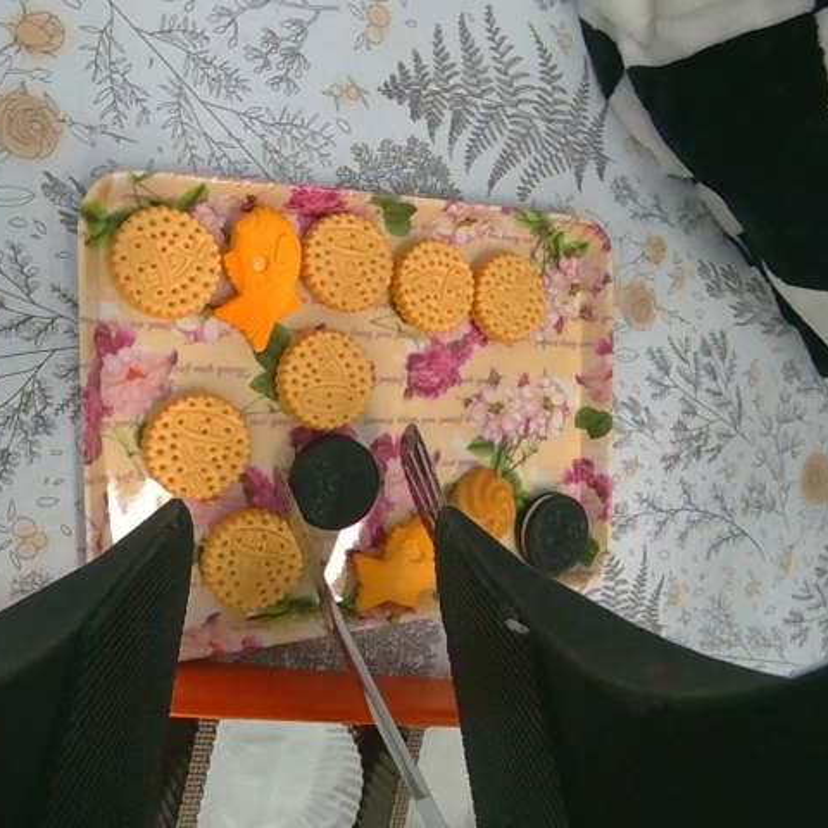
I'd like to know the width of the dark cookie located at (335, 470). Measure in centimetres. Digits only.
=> 4.2
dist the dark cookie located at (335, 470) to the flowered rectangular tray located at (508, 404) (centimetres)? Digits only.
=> 11.9
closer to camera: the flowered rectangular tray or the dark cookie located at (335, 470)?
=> dark cookie
